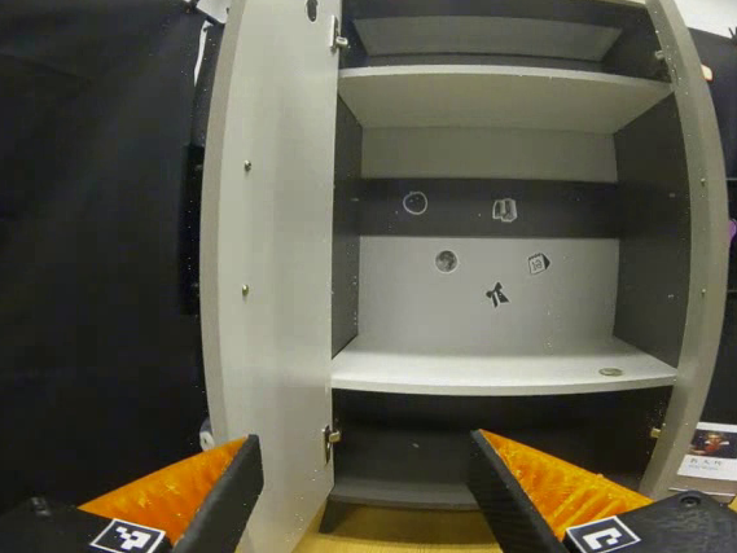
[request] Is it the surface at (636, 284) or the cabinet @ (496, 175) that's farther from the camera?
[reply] cabinet @ (496, 175)
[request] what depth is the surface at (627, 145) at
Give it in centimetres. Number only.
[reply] 57.2
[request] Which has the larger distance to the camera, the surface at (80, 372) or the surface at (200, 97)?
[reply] surface at (200, 97)
